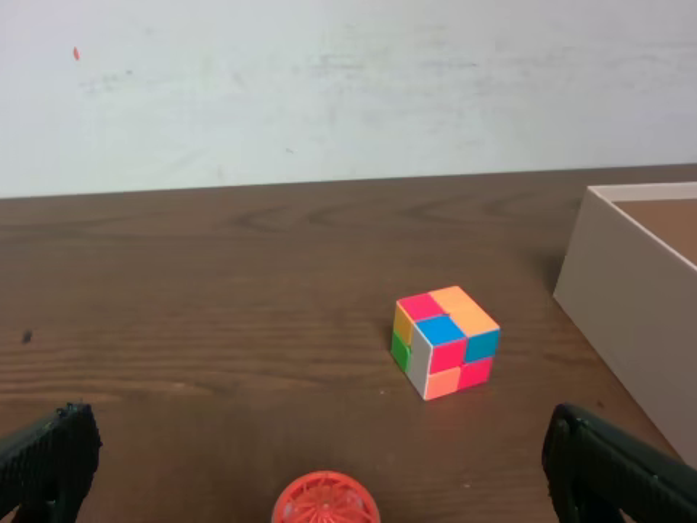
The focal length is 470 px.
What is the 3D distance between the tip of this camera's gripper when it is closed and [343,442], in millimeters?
207

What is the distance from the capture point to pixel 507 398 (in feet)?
1.050

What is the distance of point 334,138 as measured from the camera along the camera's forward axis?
58.7cm

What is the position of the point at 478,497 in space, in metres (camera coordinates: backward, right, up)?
(-0.261, 0.070, -0.128)

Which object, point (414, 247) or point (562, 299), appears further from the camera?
point (414, 247)

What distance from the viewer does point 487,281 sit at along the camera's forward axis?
1.425ft

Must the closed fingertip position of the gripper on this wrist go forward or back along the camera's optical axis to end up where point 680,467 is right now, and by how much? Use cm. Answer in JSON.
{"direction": "back", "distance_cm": 2.2}

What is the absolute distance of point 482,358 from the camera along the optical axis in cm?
31.3

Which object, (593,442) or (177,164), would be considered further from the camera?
(177,164)

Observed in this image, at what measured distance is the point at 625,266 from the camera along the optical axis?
12.74 inches

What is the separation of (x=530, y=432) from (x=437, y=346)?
8.0 cm

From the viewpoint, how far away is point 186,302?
0.398 meters

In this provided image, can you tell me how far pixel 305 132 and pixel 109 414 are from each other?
39.6 cm

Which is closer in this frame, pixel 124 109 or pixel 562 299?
pixel 562 299

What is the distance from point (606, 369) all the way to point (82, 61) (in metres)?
0.582

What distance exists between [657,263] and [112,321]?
1.276 feet

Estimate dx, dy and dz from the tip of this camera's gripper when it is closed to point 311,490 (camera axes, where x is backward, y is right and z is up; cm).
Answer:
(-14.0, -1.1, -8.1)

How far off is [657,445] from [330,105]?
17.78 inches

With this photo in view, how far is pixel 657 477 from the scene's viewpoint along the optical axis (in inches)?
2.76

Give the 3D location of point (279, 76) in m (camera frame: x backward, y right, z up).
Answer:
(-0.538, -0.080, 0.213)

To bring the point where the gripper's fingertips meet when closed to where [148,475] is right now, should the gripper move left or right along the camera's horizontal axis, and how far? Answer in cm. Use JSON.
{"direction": "left", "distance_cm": 10.7}

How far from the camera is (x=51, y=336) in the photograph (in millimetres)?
356

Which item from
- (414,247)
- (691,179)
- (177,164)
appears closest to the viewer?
(414,247)

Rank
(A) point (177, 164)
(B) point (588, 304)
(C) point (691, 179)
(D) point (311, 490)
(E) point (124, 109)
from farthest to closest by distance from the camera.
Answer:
(C) point (691, 179), (A) point (177, 164), (E) point (124, 109), (B) point (588, 304), (D) point (311, 490)

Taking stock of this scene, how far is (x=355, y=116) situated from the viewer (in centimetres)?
57.6

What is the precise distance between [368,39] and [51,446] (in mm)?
540

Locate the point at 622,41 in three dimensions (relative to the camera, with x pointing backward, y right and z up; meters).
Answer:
(-0.579, 0.323, 0.260)
